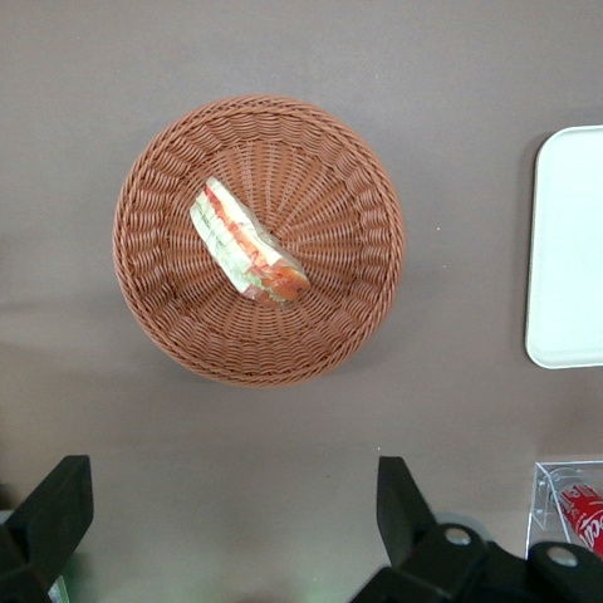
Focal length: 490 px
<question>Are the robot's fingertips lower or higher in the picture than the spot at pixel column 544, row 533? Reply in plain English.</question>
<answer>The robot's fingertips are higher in the picture.</answer>
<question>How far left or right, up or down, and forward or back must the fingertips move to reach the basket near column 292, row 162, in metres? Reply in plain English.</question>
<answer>0.032 m right, 0.144 m up and 0.373 m forward to reach the basket.</answer>
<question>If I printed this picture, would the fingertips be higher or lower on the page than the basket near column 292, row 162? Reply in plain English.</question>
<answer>The fingertips are lower in the picture.</answer>
